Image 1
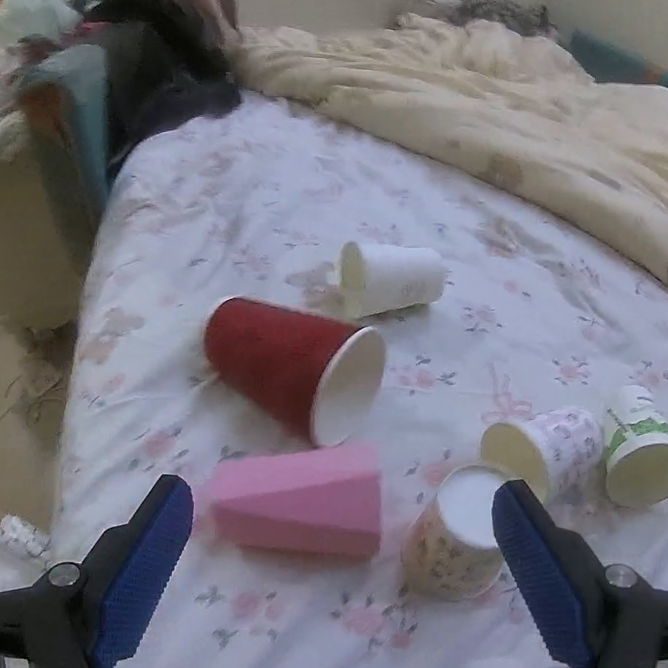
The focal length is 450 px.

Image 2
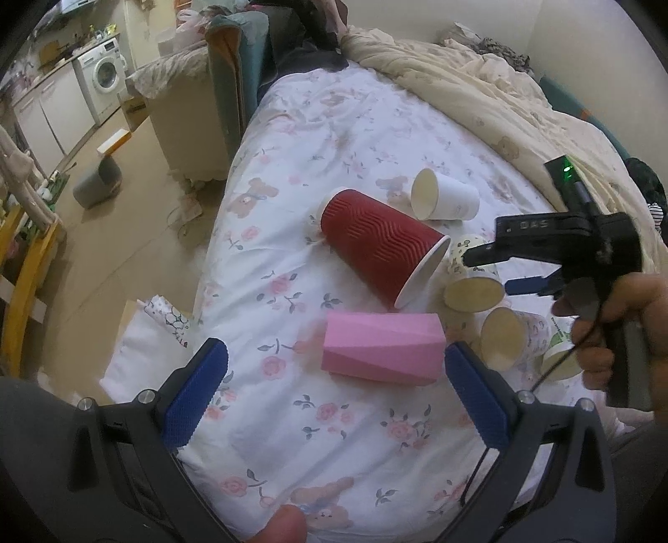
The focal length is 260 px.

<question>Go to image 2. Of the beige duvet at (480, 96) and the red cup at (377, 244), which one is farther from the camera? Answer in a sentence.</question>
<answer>In terms of distance to the camera, between the red cup at (377, 244) and the beige duvet at (480, 96) the larger belongs to the beige duvet.</answer>
